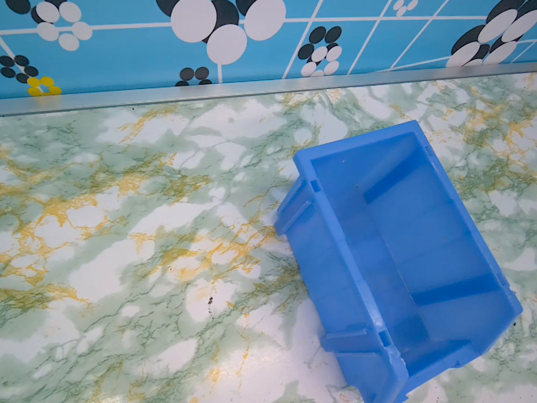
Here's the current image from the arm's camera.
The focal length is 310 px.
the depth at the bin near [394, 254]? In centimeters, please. Around 40.4 cm.
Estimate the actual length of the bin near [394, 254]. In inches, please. My estimate is 9.9 in.
